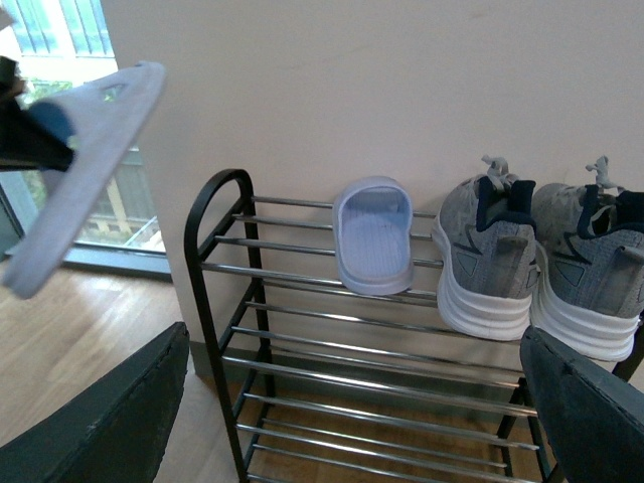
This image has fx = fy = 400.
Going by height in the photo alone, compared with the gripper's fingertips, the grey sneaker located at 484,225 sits higher.
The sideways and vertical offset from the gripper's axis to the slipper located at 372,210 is 5.4 centimetres right and 14.6 centimetres down.
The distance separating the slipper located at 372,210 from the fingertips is 41.7 centimetres.
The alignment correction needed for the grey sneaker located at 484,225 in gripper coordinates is 12.4 centimetres right and 7.9 centimetres down.
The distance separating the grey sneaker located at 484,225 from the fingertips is 26.1 centimetres.
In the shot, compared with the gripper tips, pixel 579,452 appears lower.
